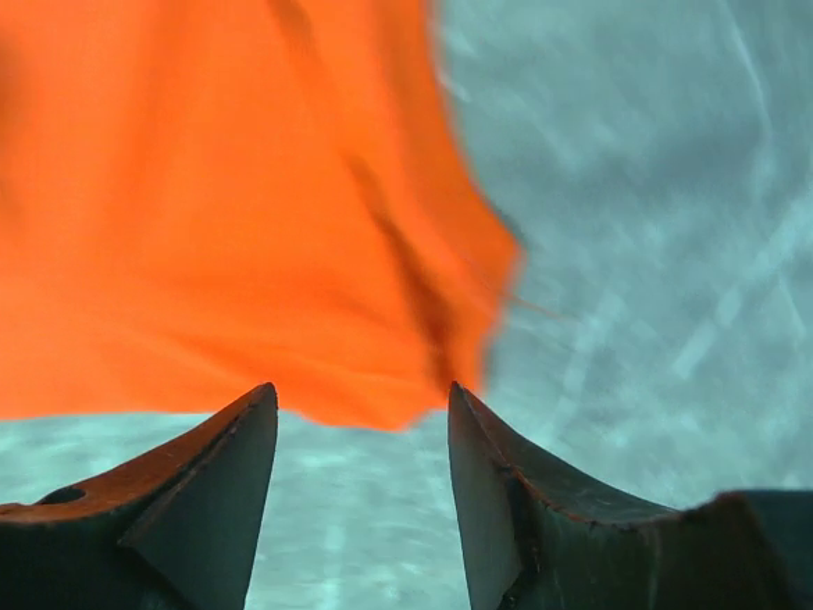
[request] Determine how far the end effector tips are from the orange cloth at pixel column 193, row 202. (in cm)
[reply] 12.4 centimeters.
